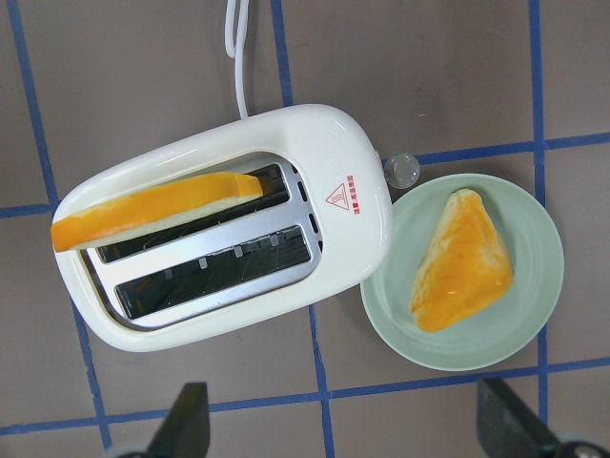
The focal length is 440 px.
Turned upside down by a half turn, would the image show the grey knob in its right half?
A: yes
B: no

B: no

The grey knob lands on which side, right or left, if the image is flipped top-to-bottom?
A: left
B: right

B: right

